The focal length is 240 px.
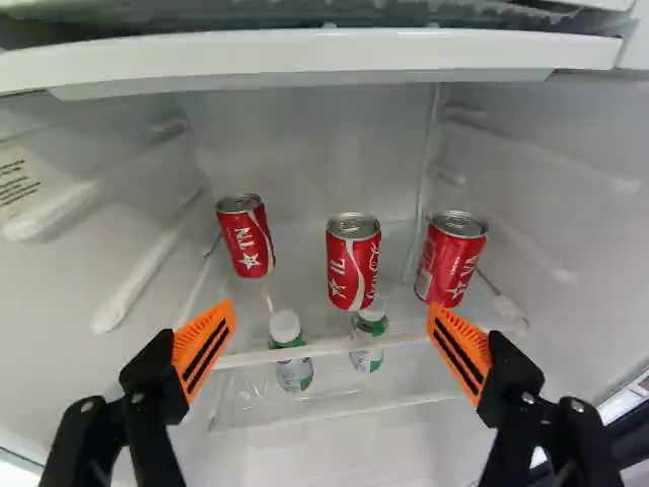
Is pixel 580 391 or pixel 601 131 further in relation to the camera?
pixel 580 391

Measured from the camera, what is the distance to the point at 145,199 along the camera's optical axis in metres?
0.243

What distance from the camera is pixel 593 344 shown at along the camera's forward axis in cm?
20.2

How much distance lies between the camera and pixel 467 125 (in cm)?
32.4

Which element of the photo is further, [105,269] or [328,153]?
[328,153]

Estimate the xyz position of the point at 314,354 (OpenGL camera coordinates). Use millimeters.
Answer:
(-20, -102, -246)

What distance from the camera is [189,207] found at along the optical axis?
1.077 ft

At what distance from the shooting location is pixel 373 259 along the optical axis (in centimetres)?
24.8

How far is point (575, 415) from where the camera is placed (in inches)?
3.62

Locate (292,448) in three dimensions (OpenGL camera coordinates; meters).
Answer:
(-0.085, -0.392, -0.483)

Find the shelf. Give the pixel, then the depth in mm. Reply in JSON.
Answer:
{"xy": [325, 348], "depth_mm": 250}

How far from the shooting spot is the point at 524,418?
0.094 m

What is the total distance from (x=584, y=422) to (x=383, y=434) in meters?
0.516

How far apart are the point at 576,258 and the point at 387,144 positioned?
29.9 centimetres

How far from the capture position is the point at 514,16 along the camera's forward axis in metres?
0.117

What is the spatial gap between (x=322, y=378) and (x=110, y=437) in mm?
330

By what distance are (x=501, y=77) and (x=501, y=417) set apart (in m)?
0.185

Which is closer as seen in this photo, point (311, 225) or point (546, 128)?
point (546, 128)
